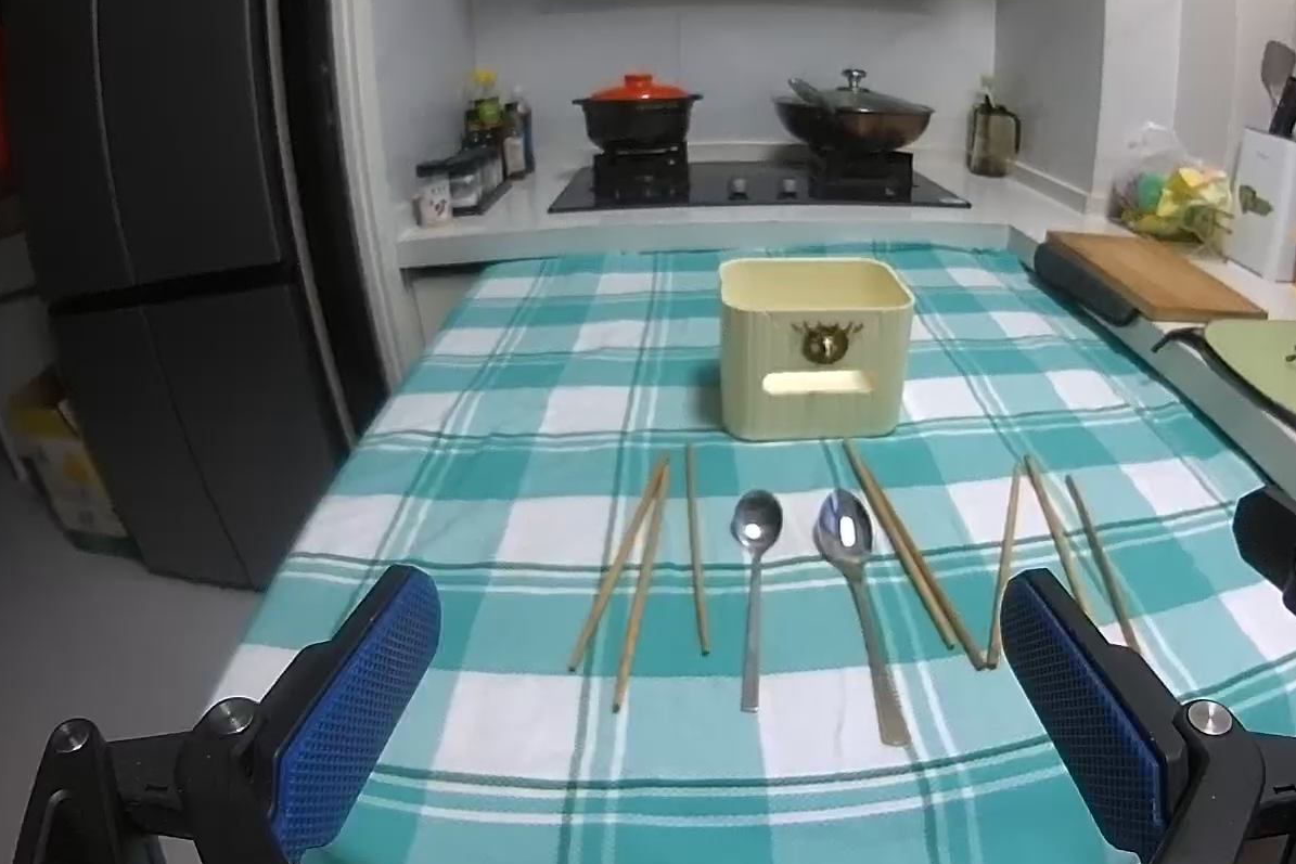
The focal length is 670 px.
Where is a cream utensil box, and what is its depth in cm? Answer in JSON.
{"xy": [816, 333], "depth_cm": 53.5}
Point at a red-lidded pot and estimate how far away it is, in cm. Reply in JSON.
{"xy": [641, 113], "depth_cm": 116.4}
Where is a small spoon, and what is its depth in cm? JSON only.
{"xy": [755, 524], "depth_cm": 46.6}
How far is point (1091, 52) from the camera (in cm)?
102.0
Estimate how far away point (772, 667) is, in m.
0.368
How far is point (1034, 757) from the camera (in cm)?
29.2
